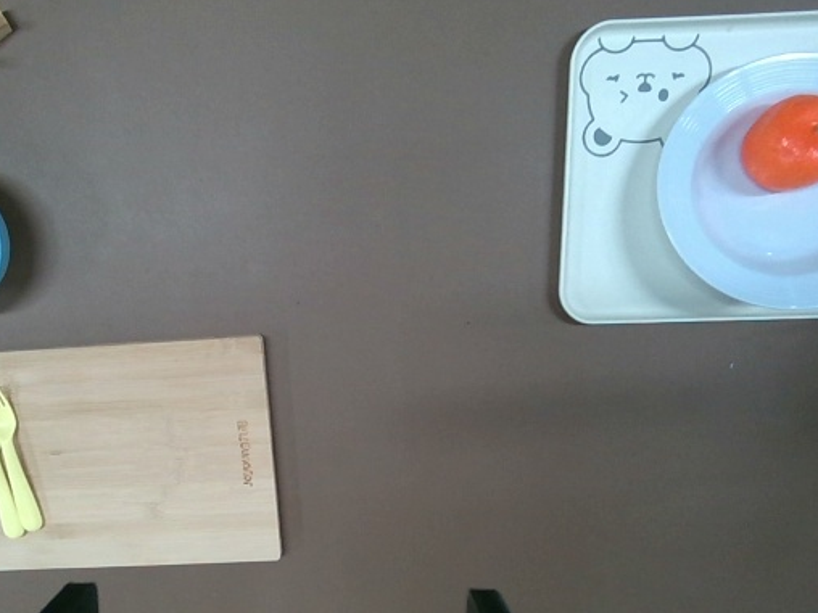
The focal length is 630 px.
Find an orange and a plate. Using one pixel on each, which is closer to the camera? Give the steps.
Orange: at (788, 142), depth ≈ 52.2 cm
Plate: at (752, 238), depth ≈ 58.5 cm
Depths: 52.2 < 58.5
Closer to the camera: orange
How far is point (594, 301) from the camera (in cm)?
60.1
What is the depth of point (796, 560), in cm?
65.5
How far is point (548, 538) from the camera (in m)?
0.66
